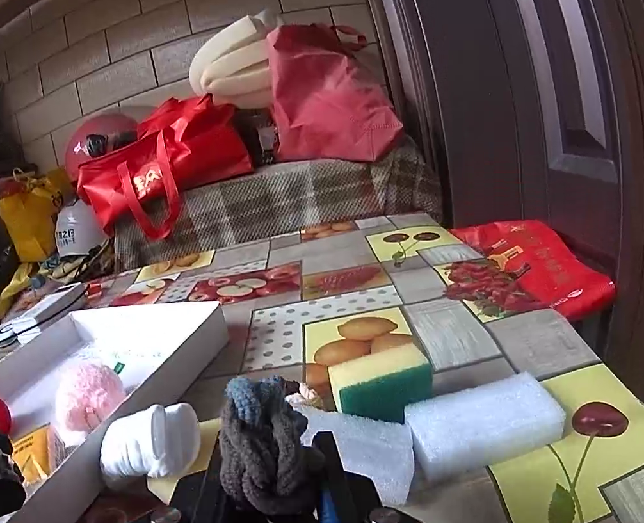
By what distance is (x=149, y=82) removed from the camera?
3.480ft

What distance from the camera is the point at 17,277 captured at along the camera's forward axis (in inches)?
35.71

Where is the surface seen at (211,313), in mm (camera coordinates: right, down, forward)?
(-103, 47, 358)

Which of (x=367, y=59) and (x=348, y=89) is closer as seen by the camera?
(x=348, y=89)

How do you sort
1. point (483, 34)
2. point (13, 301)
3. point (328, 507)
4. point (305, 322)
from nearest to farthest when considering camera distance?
point (328, 507) → point (305, 322) → point (483, 34) → point (13, 301)

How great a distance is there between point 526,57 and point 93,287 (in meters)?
0.977

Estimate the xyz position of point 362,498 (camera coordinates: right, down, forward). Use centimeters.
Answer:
(1.1, 5.4, 7.9)

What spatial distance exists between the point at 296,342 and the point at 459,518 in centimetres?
23.4

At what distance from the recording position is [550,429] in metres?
0.181

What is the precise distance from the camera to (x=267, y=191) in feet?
2.726

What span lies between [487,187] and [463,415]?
72.1 centimetres

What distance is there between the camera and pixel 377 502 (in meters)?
0.079

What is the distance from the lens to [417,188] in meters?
0.799

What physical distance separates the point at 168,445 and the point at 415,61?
89.7cm

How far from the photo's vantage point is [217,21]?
1.022 meters

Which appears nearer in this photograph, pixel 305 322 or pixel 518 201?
pixel 305 322

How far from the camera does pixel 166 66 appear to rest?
1.050 m

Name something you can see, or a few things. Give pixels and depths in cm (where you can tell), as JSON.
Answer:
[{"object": "fruit-print table", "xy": [632, 483]}, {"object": "grey-and-blue knitted knot", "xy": [264, 451], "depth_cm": 8.1}]
